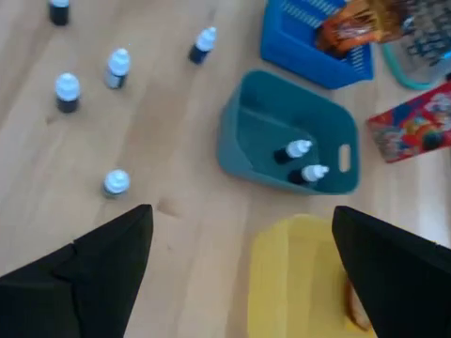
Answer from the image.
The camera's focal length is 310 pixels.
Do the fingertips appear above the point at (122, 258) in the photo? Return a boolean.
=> true
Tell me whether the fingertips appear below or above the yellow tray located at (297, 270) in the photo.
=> above
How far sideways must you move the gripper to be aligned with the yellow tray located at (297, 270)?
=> 0.076 m to the right
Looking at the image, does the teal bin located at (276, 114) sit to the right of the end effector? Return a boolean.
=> true
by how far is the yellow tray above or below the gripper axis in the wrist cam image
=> 0.165 m down
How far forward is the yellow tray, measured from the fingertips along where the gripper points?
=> 0.174 m
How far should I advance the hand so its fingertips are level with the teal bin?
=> 0.265 m
